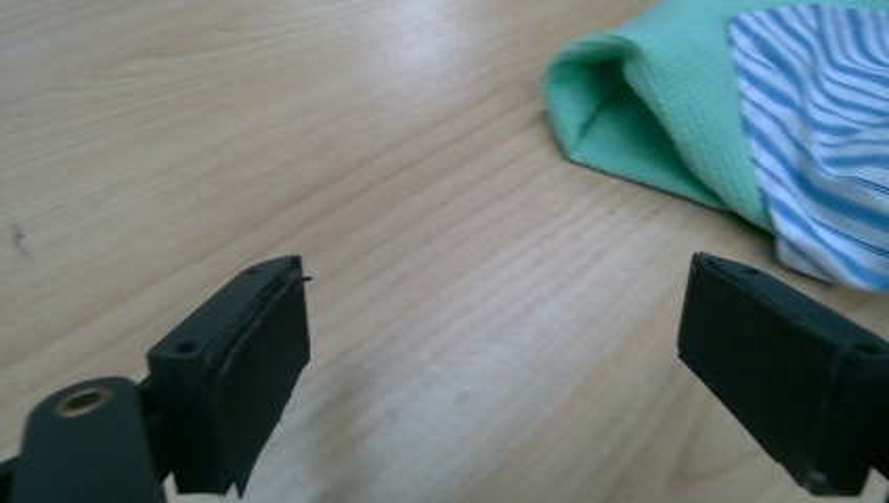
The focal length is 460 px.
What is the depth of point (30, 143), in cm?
16.2
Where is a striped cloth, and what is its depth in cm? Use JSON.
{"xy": [810, 49], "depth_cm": 17.6}
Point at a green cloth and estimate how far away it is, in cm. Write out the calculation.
Pixel: (640, 89)
Opposite edges: (545, 82), (738, 109)
Size in pixels = sqrt((738 - 545)^2 + (109 - 82)^2) = 195 px
Actual size ≈ 6.6 cm
Depth = focal length * actual size / size in pixels = 460 * 6.6 / 195 = 15.6 cm
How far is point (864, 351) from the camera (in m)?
0.061
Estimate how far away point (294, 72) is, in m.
0.184
